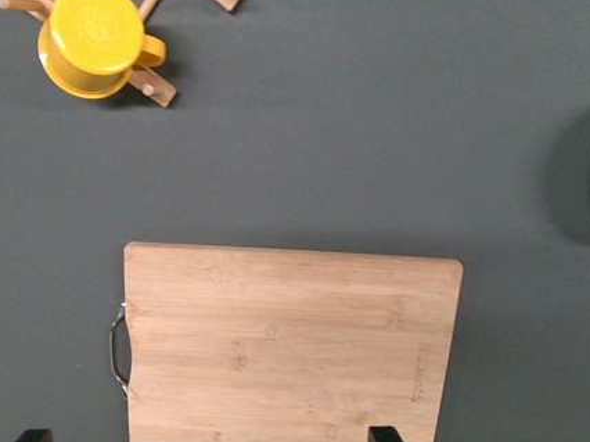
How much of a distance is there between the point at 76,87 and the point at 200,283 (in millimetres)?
211

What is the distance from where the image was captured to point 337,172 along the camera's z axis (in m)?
0.519

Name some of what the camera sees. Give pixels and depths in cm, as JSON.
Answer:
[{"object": "wooden cutting board", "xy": [290, 354], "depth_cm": 54.3}]

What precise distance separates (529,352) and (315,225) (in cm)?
26.2

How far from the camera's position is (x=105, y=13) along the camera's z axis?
387 millimetres

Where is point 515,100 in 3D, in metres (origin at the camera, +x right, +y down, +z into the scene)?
(0.198, -0.108, 0.513)

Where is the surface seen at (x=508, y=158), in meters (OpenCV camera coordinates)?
(0.198, -0.057, 0.524)

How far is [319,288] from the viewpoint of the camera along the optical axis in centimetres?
53.0

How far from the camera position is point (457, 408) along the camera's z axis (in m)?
0.578

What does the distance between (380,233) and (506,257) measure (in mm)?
127

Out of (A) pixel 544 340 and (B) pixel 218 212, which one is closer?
(B) pixel 218 212

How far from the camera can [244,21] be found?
1.596ft

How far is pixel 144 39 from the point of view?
0.412 meters

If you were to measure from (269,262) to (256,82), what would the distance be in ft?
0.552

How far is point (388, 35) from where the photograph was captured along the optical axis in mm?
495

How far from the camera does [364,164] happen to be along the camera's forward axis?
51.9 centimetres

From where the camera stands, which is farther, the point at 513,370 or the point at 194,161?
the point at 513,370

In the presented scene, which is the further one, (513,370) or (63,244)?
(513,370)
